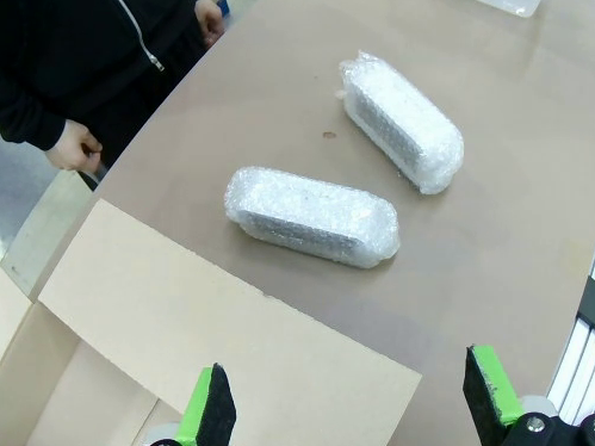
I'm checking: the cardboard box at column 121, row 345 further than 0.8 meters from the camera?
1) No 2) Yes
1
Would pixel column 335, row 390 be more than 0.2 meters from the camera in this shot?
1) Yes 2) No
1
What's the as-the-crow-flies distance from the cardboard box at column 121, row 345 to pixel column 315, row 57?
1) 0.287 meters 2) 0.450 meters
2
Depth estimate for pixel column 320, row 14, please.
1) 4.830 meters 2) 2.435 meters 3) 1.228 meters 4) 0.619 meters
4
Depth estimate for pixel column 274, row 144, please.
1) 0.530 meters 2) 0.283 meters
1
